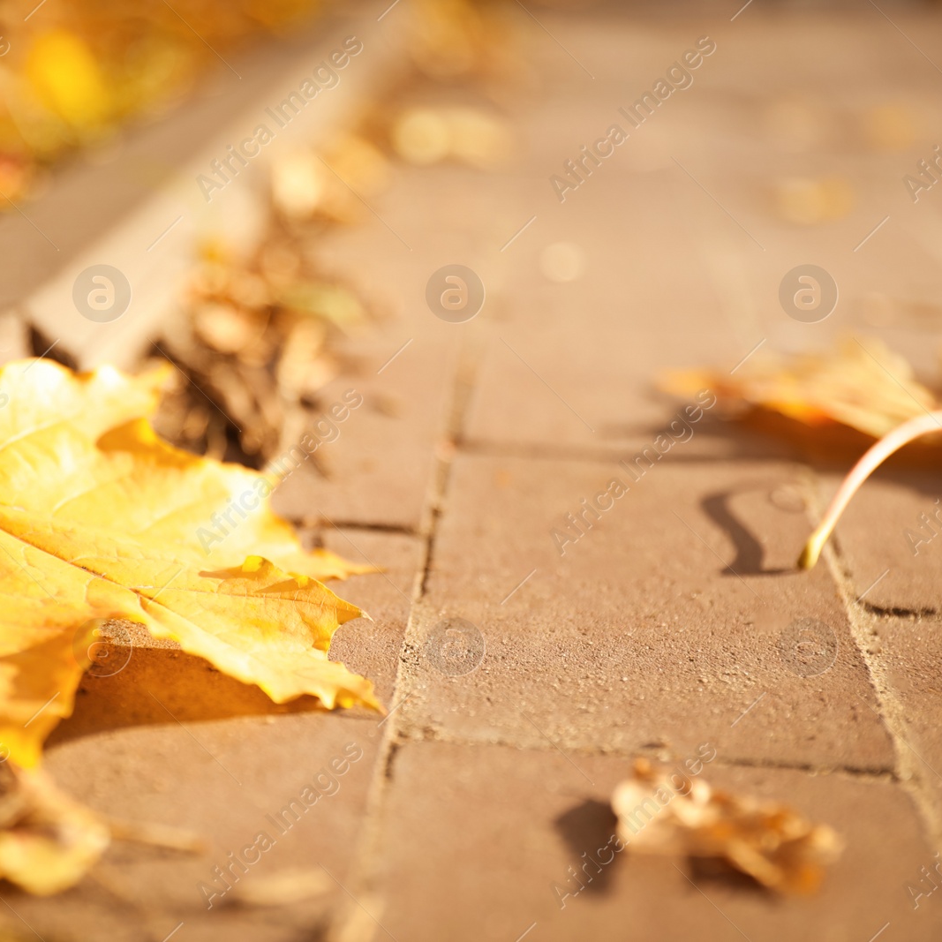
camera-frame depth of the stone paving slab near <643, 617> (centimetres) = 30
